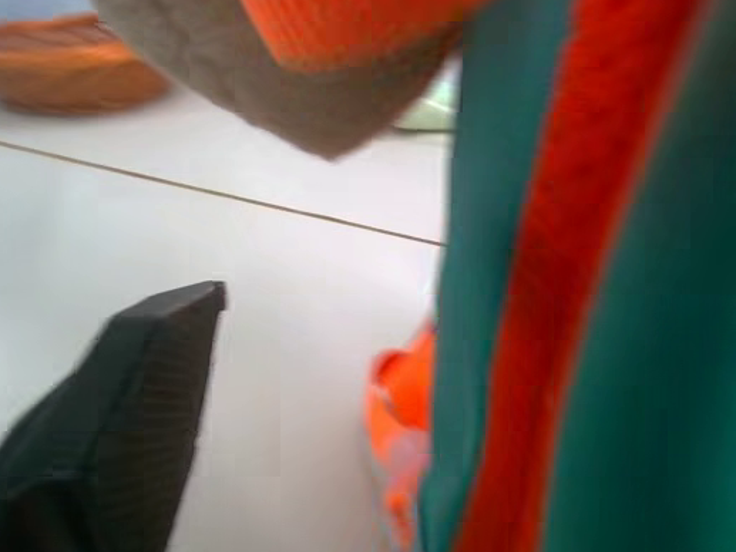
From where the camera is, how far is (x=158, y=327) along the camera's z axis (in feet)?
0.237

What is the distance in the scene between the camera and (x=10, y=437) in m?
0.062

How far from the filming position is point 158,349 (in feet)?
0.232

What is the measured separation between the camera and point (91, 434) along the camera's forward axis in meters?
0.059

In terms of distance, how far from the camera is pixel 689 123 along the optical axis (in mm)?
45

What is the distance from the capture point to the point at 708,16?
4.8cm
